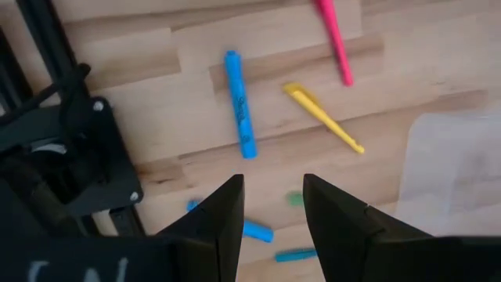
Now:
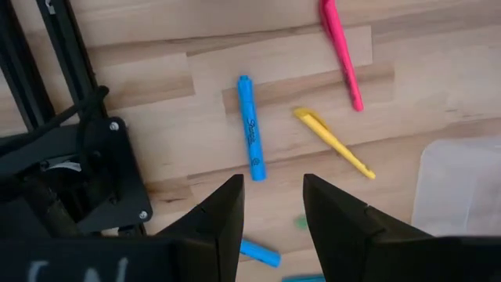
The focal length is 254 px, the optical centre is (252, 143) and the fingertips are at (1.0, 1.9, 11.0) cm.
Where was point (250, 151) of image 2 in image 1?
[240, 128]
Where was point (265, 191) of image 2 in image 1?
[257, 169]
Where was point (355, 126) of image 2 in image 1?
[344, 101]
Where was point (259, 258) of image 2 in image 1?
[252, 234]
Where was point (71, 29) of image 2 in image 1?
[44, 3]
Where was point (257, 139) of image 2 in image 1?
[246, 116]
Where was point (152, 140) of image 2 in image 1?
[139, 120]
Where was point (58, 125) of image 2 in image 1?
[37, 106]
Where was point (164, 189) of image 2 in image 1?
[154, 170]
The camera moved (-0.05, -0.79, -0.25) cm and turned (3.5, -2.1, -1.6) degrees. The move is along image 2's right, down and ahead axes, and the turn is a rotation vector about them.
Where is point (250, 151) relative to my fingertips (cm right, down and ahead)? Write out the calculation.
Same point in image 1: (240, 128)
Lens distortion: small
With the camera's turn undone = (240, 128) rotated by (-3.5, 2.1, 1.6) degrees = (250, 143)
Parallax in y = 143 - 151 = -8 px, too small to triangulate
Depth by eye ≈ 29.0 cm
Right of the camera = (x - centre x) × depth / focal length = (250 - 252) × 29.0 / 254 = -0.2 cm
Down from the camera = (y - centre y) × depth / focal length = (151 - 143) × 29.0 / 254 = 0.9 cm
From the fingertips = (right, down, depth) - fingertips = (-0.2, 0.9, 29.0) - (1.0, 1.9, 11.0) = (-1.2, -1.0, 18.0) cm
If I closed now, would that point be between the fingertips? no
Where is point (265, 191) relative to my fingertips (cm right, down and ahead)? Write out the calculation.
Same point in image 1: (257, 169)
Lens distortion: small
With the camera's turn undone = (257, 169) rotated by (-3.5, 2.1, 1.6) degrees = (265, 185)
Parallax in y = 185 - 191 = -6 px, too small to triangulate
Depth by eye ≈ 32.1 cm
Right of the camera = (x - centre x) × depth / focal length = (265 - 252) × 32.1 / 254 = 1.6 cm
Down from the camera = (y - centre y) × depth / focal length = (191 - 143) × 32.1 / 254 = 6.1 cm
From the fingertips = (right, down, depth) - fingertips = (1.6, 6.1, 32.1) - (1.0, 1.9, 11.0) = (0.6, 4.2, 21.1) cm
If I closed now, would that point be between the fingertips? no
